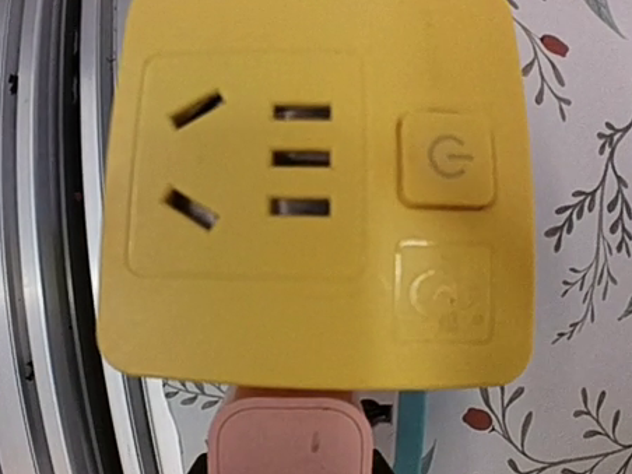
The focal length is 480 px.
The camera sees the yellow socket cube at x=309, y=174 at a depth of six centimetres.
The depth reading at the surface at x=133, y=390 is sixteen centimetres.
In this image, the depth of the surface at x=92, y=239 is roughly seventeen centimetres.
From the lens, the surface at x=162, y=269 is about six centimetres away.
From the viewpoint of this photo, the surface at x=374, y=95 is six centimetres away.
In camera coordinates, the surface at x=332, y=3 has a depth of six centimetres.
